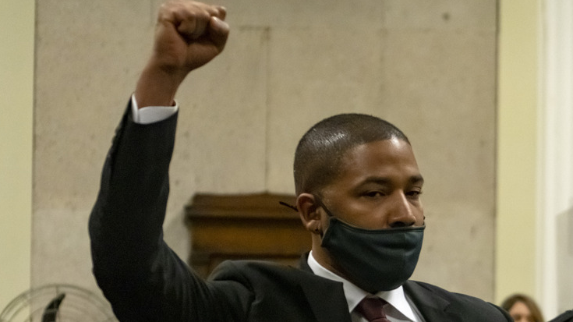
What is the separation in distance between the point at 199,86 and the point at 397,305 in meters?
7.18

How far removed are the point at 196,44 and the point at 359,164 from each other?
3.34 ft

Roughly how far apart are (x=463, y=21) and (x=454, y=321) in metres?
7.57

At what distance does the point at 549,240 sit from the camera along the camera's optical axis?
11.1 metres

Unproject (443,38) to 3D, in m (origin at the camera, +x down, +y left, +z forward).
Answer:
(-0.91, -1.17, 11.27)

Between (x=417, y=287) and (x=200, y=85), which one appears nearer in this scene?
(x=417, y=287)

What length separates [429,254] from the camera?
11.1 m

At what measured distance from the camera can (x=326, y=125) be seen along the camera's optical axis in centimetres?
425

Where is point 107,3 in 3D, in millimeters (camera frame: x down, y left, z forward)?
(-1125, 1276, 10869)

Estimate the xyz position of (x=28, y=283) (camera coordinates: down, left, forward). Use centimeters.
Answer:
(85, 179, 1053)

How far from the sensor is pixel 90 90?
35.4 ft

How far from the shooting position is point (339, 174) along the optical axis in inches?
154

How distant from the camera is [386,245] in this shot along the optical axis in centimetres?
370

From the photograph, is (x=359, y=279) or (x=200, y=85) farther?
(x=200, y=85)

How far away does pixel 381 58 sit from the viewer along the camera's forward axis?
11190 millimetres

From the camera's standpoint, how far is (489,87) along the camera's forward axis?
11249mm

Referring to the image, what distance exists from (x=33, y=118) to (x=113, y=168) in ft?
25.8

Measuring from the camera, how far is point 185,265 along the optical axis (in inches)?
136

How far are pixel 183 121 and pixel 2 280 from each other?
1.70 m

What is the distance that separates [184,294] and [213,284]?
0.35 meters

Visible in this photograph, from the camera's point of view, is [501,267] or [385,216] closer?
[385,216]
